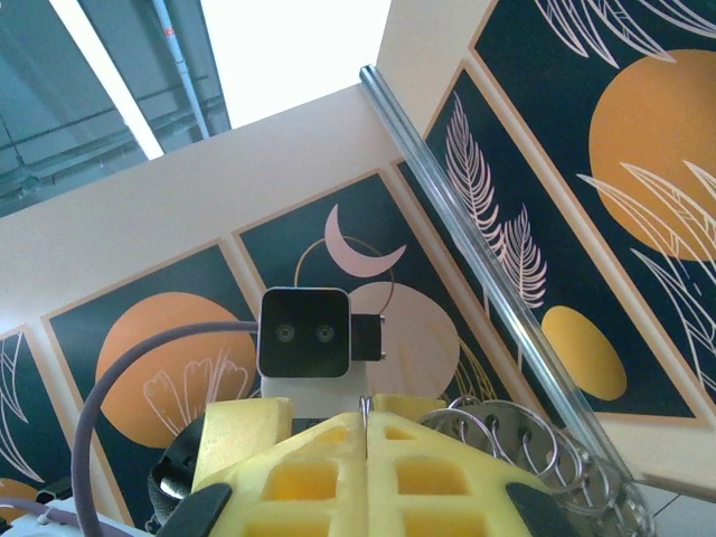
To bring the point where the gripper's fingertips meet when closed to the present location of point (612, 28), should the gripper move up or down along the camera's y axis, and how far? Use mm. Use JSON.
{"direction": "up", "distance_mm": 294}

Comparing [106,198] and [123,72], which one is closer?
[106,198]

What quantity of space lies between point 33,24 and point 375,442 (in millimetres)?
2914

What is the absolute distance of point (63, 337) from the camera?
73.7 cm

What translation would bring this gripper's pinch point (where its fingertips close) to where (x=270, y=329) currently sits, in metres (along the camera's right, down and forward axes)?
(-0.043, -0.008, 0.112)

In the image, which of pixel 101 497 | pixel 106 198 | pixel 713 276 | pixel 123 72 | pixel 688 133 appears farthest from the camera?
pixel 123 72

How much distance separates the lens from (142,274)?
2.568ft

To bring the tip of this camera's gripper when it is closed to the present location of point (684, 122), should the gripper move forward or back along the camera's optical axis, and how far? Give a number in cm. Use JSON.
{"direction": "forward", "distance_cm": 34.9}

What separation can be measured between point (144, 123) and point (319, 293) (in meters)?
2.45

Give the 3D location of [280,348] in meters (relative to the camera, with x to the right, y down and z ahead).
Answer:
(-0.036, 0.035, 0.203)

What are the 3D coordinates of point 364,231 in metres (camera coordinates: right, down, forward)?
(0.013, -0.083, 0.871)

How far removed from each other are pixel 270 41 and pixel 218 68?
3.384ft

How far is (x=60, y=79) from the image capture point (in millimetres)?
2488

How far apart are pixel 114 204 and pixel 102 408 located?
36.0cm

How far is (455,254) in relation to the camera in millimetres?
884

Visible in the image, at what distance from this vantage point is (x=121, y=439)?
2.351ft

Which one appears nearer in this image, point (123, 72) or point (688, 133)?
point (688, 133)

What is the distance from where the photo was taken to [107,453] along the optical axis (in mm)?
708

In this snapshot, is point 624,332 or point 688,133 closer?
point 688,133

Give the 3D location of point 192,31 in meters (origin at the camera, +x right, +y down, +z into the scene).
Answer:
(-0.874, -1.280, 2.324)

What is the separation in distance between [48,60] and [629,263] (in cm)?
293.1

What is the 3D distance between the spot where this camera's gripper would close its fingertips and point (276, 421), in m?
0.03

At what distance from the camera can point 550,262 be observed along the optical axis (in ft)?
2.36

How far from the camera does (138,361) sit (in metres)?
0.75

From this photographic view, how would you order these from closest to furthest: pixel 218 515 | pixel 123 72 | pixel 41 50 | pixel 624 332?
pixel 218 515, pixel 624 332, pixel 41 50, pixel 123 72

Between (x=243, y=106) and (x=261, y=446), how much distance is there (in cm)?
250.4

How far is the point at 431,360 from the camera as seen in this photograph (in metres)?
0.82
